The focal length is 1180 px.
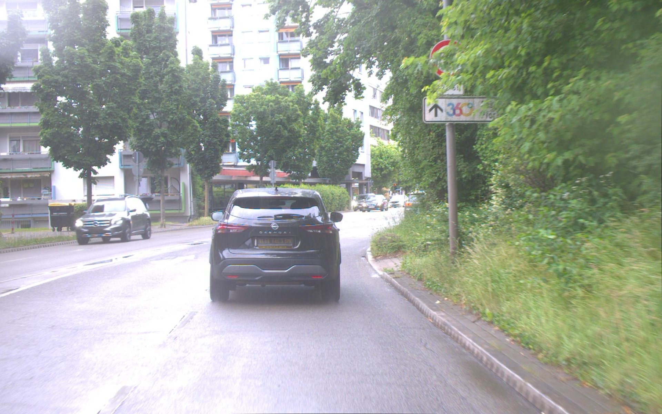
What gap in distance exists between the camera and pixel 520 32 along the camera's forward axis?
52.1ft

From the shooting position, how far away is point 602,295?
34.1 feet

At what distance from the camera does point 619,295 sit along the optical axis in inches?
396

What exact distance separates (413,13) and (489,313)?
14817mm

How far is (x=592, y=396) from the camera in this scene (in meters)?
8.41

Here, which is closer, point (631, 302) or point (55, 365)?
point (631, 302)

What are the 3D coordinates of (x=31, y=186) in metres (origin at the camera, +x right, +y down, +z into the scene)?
(-18.52, -1.00, 73.62)

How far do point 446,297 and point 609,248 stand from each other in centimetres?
532

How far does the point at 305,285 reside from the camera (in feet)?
50.5

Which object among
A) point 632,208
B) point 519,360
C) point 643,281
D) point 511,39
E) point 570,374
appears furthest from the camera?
point 511,39

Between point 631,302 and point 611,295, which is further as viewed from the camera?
point 611,295

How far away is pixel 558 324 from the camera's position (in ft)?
35.0

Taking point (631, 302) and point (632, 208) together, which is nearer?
point (631, 302)

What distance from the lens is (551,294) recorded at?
11237 millimetres

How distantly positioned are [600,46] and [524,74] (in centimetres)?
108

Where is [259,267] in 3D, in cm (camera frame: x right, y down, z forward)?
(-91, 84, 1548)

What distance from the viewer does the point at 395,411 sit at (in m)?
8.65

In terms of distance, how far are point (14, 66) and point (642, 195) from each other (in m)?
25.1

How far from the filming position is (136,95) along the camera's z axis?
49860 millimetres

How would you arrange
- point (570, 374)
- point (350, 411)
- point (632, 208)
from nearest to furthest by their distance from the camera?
1. point (350, 411)
2. point (570, 374)
3. point (632, 208)

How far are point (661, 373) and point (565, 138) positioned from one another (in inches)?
251

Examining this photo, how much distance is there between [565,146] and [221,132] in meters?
56.2

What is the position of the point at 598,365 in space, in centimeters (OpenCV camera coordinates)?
(196, 118, 861)
